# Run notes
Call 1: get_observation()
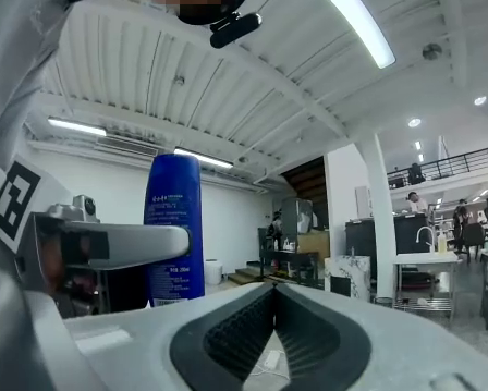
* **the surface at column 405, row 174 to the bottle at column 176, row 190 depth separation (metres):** 4.68
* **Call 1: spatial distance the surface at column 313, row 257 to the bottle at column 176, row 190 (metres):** 2.56
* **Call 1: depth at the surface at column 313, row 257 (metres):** 2.26
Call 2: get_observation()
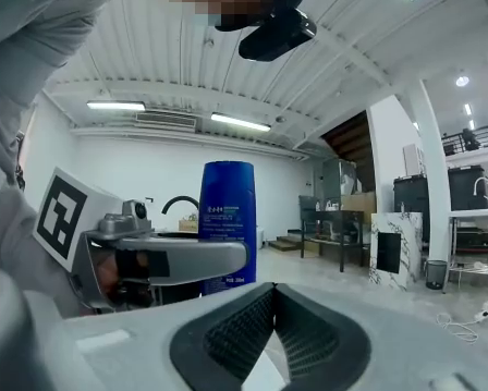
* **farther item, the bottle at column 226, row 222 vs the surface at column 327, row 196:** surface at column 327, row 196
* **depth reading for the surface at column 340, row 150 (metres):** 3.41
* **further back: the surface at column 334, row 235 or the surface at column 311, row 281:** surface at column 334, row 235
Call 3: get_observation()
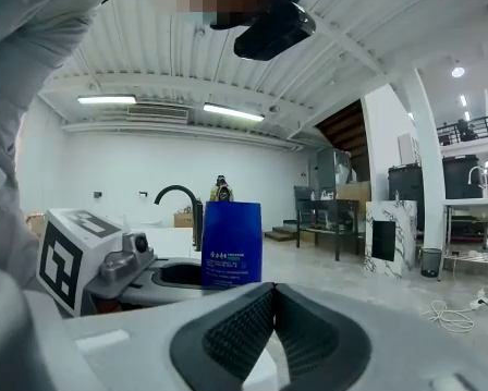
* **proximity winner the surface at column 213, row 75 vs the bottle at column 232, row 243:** bottle at column 232, row 243
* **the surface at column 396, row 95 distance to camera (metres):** 2.62
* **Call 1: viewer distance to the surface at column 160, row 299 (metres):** 0.13
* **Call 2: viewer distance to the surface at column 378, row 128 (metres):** 2.04
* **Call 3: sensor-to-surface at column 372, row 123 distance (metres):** 2.01
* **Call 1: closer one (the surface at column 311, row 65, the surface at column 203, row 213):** surface at column 311, row 65
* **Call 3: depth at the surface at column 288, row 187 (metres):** 4.54
